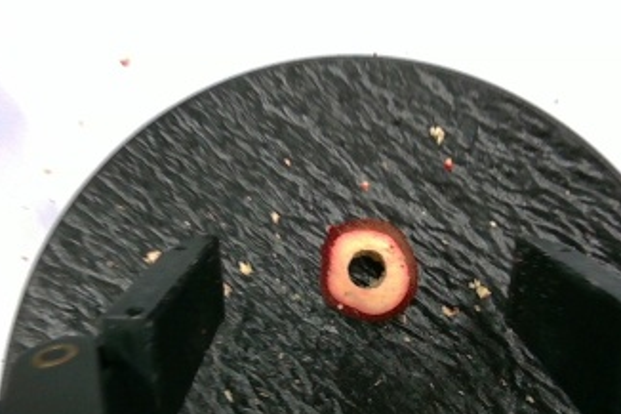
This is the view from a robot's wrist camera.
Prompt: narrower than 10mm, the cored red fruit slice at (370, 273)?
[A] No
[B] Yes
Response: A

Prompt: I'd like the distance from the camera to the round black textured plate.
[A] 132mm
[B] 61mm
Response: A

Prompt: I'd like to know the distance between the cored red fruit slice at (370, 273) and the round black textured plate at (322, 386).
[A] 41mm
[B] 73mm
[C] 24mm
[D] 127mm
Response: A

